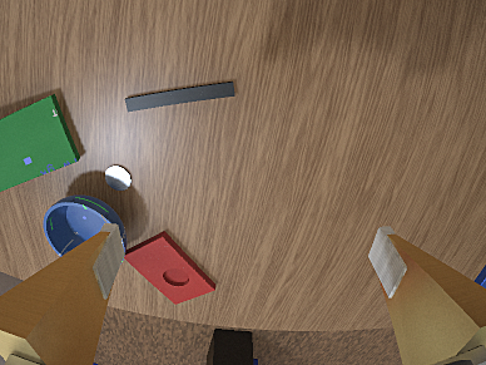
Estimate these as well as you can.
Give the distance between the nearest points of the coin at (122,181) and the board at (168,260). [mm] Around 55 mm
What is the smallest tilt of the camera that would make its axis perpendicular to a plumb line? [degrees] Around 61 deg
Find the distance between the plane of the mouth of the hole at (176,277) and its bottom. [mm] Around 6 mm
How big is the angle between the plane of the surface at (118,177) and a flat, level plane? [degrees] Around 0 deg
